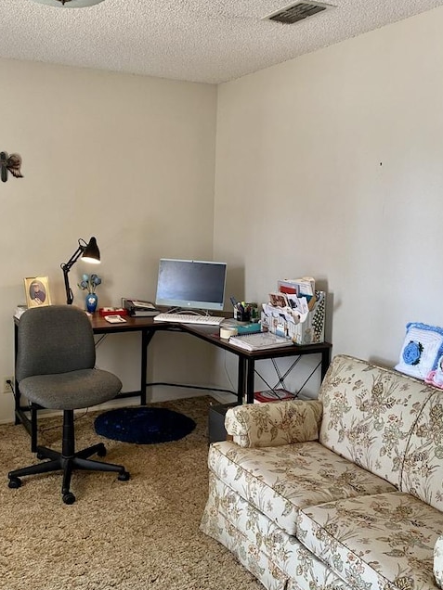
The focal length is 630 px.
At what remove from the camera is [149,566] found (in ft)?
8.79

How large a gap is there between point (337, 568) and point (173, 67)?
3231 millimetres

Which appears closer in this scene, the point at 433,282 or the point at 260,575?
the point at 260,575

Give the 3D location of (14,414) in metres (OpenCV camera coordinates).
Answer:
(-1.43, 0.82, 4.28)

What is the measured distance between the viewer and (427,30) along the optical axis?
2.95 m

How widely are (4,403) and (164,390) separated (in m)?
1.21

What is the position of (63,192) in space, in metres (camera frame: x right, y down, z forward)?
(-1.08, -0.70, 4.25)

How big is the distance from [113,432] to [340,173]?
218 centimetres

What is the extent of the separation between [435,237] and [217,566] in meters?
1.78

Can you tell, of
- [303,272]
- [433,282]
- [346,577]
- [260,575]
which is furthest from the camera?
[303,272]

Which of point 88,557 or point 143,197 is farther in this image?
point 143,197

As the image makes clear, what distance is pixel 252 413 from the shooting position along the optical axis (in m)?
2.90

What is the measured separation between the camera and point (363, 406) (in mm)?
2850

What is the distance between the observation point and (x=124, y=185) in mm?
4459

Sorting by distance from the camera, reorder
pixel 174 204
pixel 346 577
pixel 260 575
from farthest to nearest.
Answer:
pixel 174 204
pixel 260 575
pixel 346 577

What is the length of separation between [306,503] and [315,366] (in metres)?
1.59

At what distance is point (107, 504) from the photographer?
3193 millimetres

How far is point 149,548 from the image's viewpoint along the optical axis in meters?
2.81

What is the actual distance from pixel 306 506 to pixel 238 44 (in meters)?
2.52

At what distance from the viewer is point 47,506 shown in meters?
3.14

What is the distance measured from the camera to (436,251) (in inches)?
117

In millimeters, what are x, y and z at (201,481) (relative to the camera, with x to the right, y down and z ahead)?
(-114, 1032, 3473)

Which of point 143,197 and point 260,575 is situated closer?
point 260,575
